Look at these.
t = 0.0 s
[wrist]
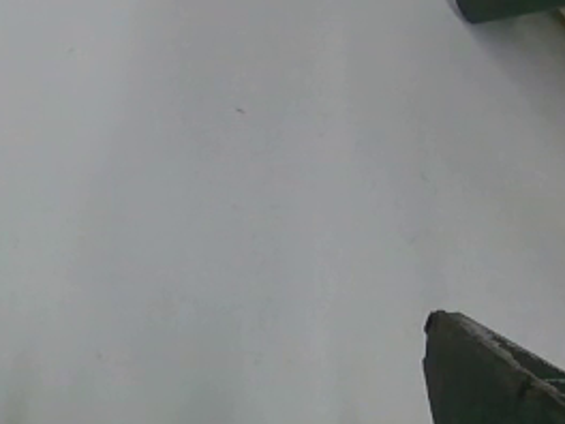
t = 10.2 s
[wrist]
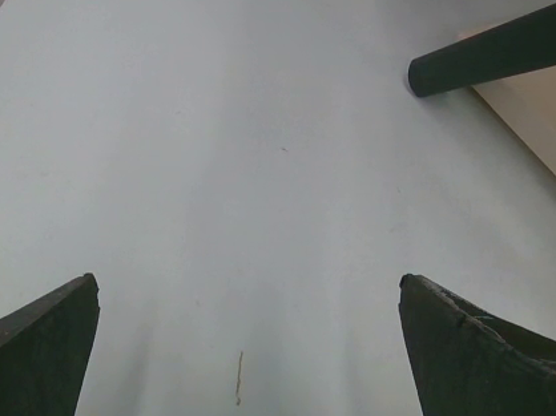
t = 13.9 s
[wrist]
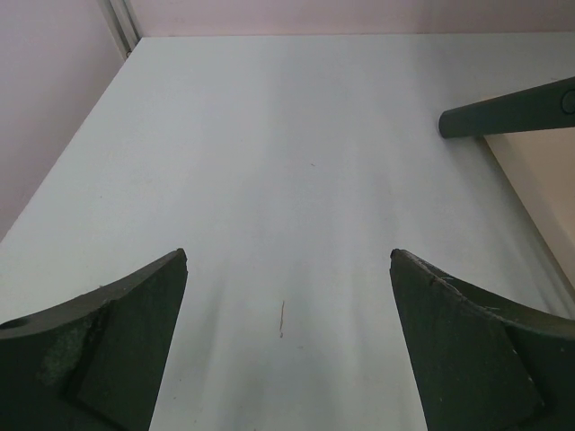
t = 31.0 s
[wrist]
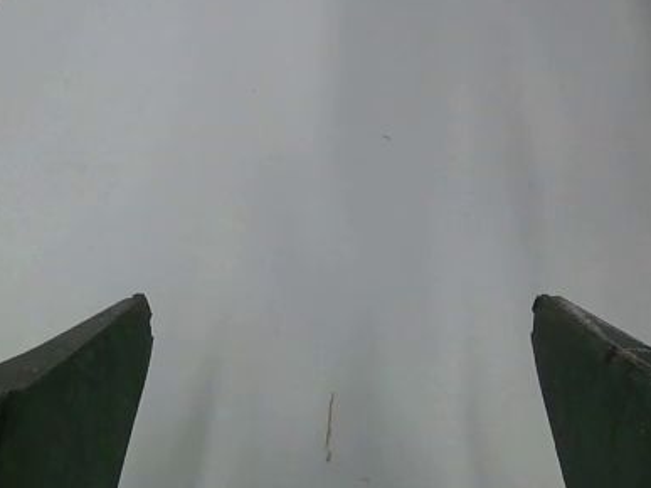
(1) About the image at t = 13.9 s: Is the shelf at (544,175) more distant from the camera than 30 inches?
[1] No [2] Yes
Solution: [1]
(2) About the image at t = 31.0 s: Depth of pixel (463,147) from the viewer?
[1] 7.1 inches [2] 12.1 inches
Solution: [2]
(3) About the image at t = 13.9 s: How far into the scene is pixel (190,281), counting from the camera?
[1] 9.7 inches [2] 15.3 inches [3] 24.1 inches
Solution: [1]
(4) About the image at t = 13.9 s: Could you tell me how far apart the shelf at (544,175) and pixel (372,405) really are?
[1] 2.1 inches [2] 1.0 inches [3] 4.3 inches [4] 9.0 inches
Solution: [4]
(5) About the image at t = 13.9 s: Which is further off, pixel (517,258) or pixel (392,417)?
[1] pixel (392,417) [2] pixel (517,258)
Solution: [2]
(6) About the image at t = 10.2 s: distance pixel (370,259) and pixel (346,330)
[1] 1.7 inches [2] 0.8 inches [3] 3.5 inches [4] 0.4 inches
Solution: [1]
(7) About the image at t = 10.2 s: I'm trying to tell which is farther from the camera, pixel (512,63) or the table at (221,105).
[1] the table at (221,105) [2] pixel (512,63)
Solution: [1]
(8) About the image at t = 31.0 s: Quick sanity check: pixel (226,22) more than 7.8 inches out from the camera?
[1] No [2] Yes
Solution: [2]
